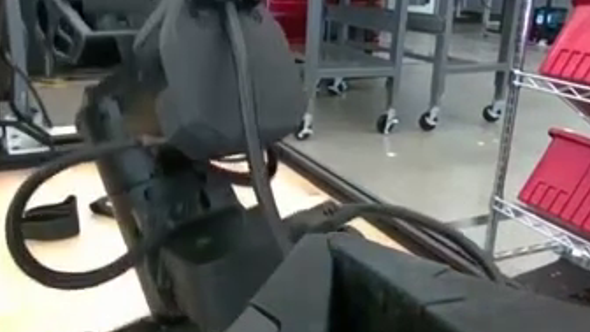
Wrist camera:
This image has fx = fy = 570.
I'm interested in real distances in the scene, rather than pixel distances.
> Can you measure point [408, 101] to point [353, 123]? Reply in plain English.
Close to 56 cm.
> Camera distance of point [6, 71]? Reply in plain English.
Its depth is about 62 cm.
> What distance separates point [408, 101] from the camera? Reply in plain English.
About 398 cm.
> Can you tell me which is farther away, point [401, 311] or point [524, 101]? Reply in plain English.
The farther one is point [524, 101].
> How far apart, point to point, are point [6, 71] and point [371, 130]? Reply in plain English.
I get 298 cm.
